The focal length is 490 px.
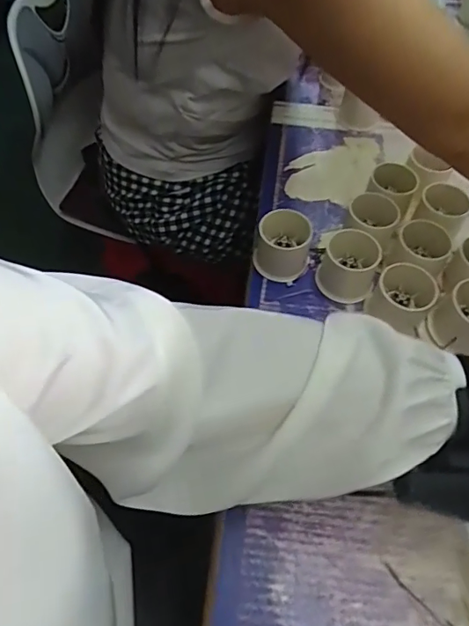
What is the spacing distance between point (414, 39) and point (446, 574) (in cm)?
39.3

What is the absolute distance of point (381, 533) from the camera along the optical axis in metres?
0.375

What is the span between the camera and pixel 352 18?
0.386 m

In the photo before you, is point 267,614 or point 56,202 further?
point 56,202

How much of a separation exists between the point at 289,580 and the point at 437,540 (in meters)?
0.112

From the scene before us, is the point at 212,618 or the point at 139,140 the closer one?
the point at 212,618

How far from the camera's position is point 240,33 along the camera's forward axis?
493 mm

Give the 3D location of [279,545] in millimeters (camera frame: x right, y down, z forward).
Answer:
(32, 164, 369)

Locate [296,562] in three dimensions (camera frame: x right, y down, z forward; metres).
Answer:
(0.044, 0.174, 0.365)

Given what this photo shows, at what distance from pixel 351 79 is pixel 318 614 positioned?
41.6 cm

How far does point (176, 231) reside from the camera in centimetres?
71.7

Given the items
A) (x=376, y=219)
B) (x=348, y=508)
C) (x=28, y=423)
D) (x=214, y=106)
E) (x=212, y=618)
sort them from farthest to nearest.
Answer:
(x=214, y=106) → (x=376, y=219) → (x=348, y=508) → (x=212, y=618) → (x=28, y=423)

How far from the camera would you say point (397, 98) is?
0.383 m

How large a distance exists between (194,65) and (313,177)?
0.189 meters

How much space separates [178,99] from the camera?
1.922 ft

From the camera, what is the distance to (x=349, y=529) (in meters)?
0.375

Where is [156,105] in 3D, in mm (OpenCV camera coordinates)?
(-101, -267, 608)

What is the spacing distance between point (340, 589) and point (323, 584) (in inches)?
0.48

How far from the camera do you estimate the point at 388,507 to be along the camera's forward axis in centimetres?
38.3

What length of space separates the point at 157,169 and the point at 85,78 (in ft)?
1.134

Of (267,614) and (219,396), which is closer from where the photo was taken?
(219,396)

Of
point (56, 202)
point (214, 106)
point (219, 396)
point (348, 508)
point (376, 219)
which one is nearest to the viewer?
point (219, 396)

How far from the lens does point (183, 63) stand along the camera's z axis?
0.538m
